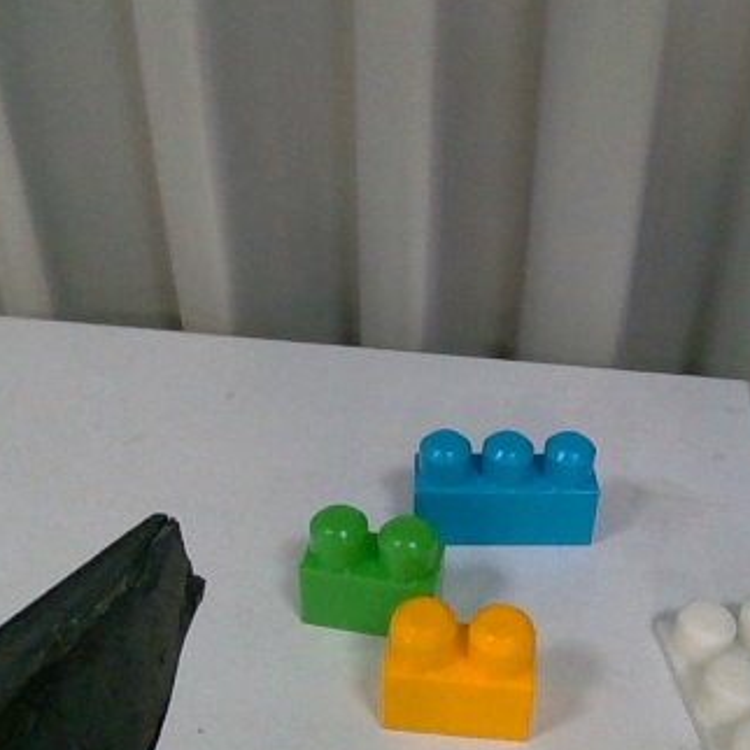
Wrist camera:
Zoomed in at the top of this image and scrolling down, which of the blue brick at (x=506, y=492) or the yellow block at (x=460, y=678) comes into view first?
the blue brick

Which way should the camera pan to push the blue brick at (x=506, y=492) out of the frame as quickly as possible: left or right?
left

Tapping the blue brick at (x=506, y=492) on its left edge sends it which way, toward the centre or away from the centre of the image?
away from the centre

